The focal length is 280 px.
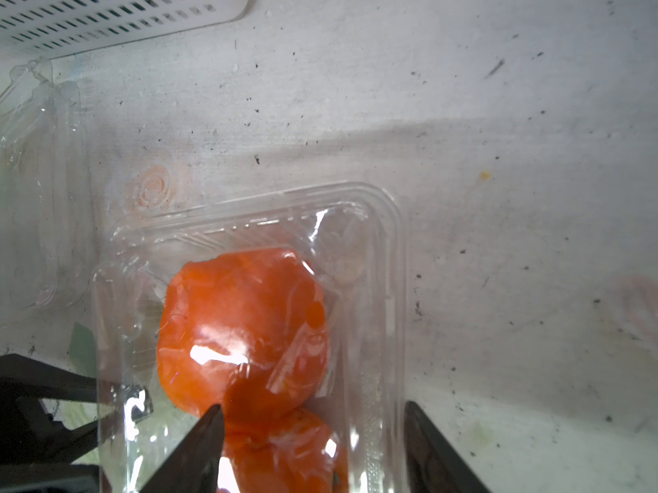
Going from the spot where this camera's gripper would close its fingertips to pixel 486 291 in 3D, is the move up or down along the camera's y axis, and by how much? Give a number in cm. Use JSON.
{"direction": "up", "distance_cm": 3.3}

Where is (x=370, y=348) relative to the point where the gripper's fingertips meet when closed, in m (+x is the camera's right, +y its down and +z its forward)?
(0.028, -0.002, 0.056)

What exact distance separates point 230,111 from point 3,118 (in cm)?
26.4

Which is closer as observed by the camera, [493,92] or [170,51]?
[493,92]

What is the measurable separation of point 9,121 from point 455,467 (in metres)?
0.422

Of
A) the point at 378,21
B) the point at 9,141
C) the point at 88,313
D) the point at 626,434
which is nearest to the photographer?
the point at 626,434

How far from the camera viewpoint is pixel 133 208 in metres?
0.201

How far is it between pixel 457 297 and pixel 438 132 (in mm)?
81

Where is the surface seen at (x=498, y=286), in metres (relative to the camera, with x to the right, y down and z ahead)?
(0.081, 0.018, 0.138)

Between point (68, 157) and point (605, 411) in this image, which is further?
point (68, 157)

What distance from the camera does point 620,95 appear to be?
13.5 cm

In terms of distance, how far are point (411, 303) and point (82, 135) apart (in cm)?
28.7

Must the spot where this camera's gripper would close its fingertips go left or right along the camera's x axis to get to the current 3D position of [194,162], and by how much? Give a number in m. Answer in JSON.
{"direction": "left", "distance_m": 0.090}

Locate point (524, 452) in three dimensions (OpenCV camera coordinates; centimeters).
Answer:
(8.8, 8.7, 12.8)

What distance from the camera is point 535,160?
0.460 ft

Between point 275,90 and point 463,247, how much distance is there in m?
0.144

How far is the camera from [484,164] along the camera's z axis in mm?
145

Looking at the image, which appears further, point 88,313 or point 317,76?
point 88,313

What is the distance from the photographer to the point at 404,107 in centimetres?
15.8

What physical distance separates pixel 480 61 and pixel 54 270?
33.4 cm

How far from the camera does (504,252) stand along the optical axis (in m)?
0.139

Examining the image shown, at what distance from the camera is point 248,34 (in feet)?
0.624

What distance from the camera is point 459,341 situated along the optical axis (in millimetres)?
139

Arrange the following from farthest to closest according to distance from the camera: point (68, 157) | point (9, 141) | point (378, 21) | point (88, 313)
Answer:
point (9, 141), point (68, 157), point (88, 313), point (378, 21)

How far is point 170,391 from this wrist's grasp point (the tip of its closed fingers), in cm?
7.4

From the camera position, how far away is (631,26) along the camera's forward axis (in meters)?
0.137

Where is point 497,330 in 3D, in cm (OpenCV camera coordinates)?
(8.0, 3.7, 13.6)
